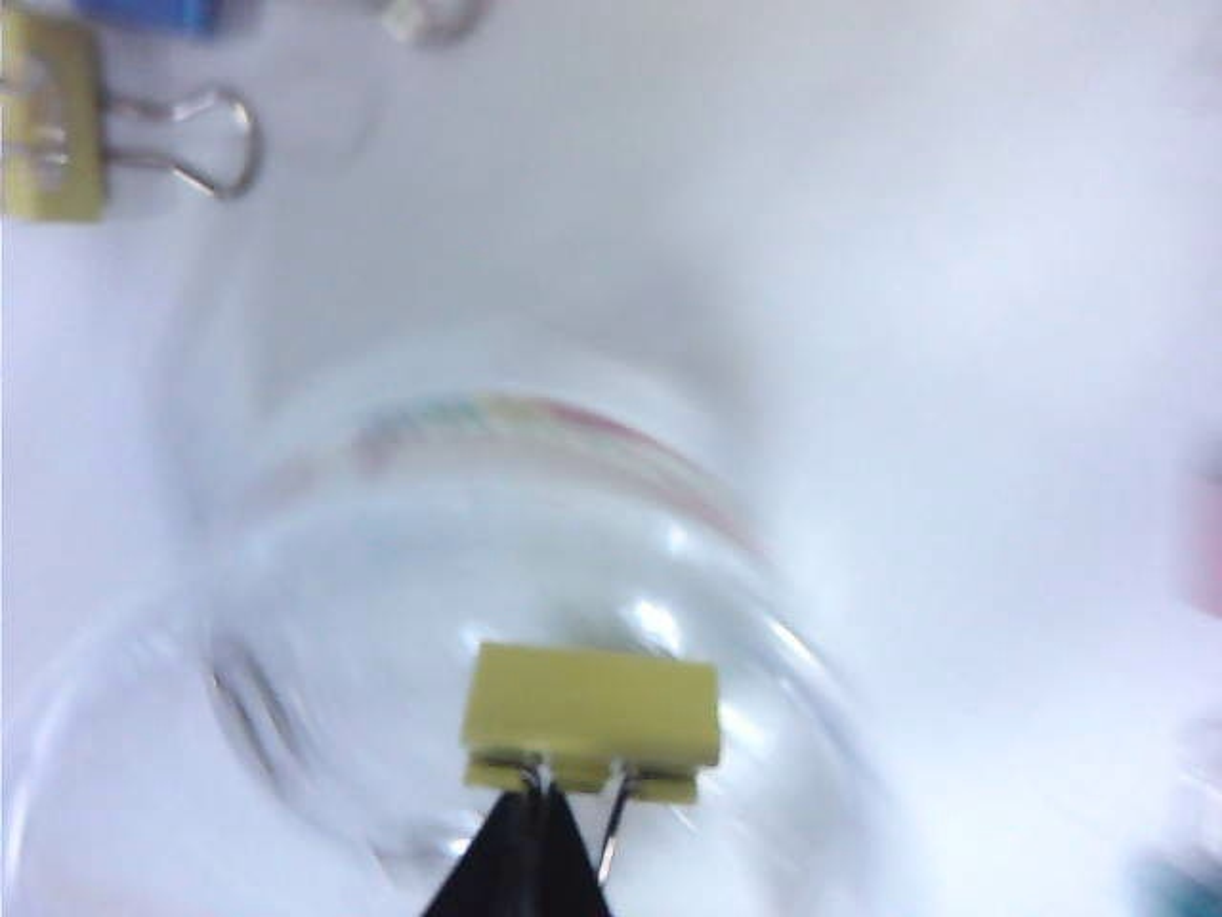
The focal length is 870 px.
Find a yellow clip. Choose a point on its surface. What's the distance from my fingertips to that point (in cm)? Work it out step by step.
Where the fingertips would meet: pixel (540, 794), depth ≈ 9.6 cm
Yellow clip: pixel (575, 711), depth ≈ 9.6 cm
Forward = object depth - fingertip depth = 9.6 - 9.6 = 0.0 cm
Right of the fingertips ≈ 0.4 cm
Down from the fingertips ≈ -0.9 cm
Distance = √(forward² + right² + down²) = √(0.0² + 0.4² + (-0.9)²) = 1.0 cm
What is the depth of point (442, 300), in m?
0.131
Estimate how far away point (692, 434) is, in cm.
14.2
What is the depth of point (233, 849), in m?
0.162
